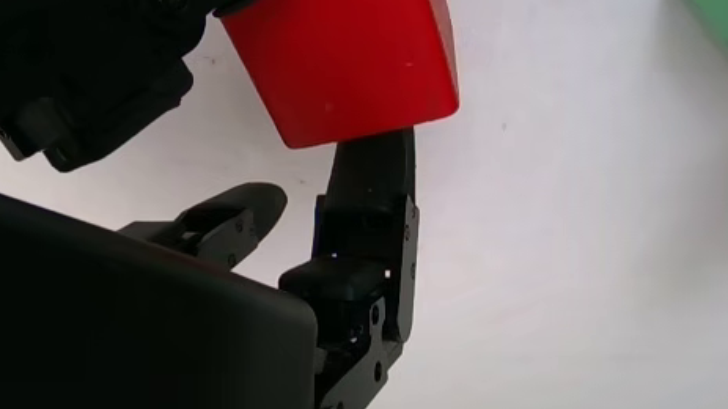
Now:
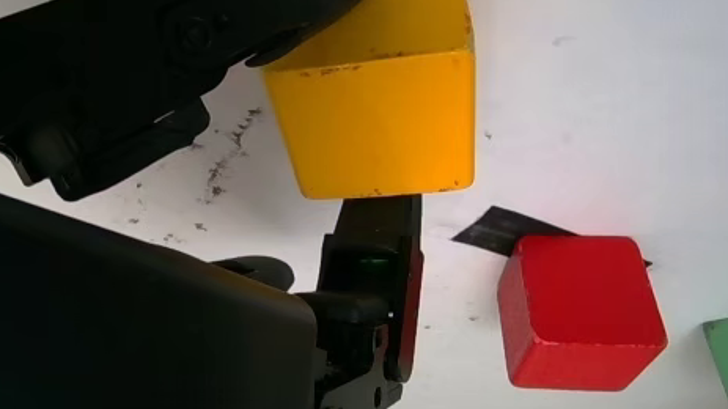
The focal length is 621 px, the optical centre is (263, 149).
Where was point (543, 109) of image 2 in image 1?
out of view
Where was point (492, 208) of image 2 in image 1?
out of view
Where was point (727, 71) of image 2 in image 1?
out of view
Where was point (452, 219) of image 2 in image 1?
out of view
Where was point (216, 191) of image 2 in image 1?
out of view
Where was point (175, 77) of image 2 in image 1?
on the gripper
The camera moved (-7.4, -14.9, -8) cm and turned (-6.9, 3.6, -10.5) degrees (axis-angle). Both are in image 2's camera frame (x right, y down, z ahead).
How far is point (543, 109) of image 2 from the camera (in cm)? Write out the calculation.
Match in image 1: out of view, so can't triangulate
Depth by eye: about 20.3 cm
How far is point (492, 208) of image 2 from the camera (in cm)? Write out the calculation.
Match in image 1: out of view, so can't triangulate
Depth by eye: about 24.6 cm
